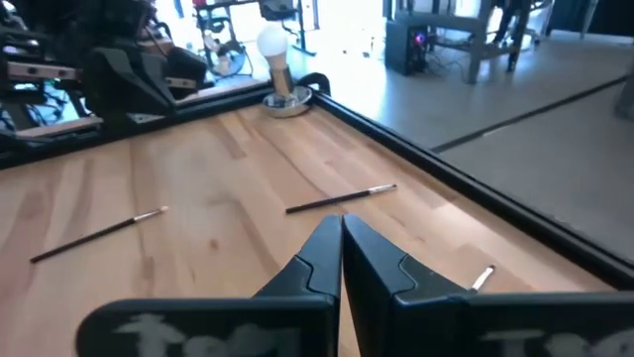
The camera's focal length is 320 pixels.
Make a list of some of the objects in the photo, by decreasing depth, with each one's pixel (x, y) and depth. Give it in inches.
- black computer tower: [406, 42]; 126.2 in
- light bulb lamp: [288, 99]; 24.4 in

